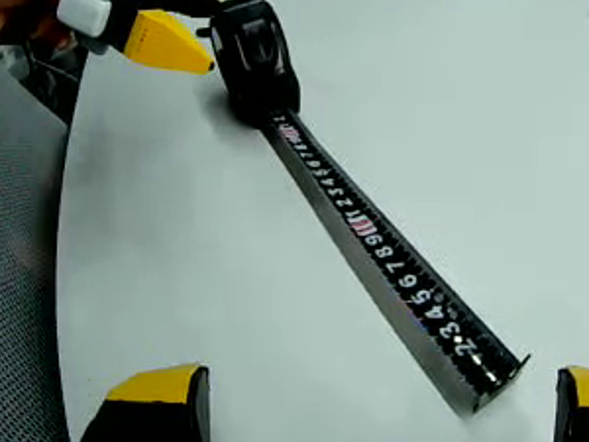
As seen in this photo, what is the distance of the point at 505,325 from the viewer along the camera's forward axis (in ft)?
0.526

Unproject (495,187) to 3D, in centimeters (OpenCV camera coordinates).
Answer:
(11.2, -1.7, 21.3)

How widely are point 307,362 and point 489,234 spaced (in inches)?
4.31

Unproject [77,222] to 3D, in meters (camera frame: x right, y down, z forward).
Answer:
(-0.155, 0.006, 0.268)

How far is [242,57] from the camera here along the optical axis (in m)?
0.268

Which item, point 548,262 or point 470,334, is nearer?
point 470,334

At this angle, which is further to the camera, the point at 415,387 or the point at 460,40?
the point at 460,40

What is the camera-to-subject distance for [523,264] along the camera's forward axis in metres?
0.177

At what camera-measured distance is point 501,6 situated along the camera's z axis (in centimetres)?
38.4

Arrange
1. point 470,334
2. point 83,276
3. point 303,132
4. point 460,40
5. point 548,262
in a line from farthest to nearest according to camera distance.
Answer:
point 460,40 → point 303,132 → point 83,276 → point 548,262 → point 470,334

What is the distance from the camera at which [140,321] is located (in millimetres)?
204

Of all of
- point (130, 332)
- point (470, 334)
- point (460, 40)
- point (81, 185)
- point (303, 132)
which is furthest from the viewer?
point (460, 40)

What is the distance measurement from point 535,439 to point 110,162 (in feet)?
1.069

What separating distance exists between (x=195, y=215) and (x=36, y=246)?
5.81 inches

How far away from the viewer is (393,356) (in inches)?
6.52

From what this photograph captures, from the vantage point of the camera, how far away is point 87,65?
0.489m

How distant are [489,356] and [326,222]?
11.0cm

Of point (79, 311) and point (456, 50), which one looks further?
point (456, 50)

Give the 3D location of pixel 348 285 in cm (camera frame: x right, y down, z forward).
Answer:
(2.5, 3.1, 19.4)

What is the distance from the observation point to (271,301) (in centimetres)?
19.7

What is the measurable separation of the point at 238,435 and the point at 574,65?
36.6 centimetres

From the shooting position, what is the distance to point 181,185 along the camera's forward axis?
0.269 m

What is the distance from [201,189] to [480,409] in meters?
0.201
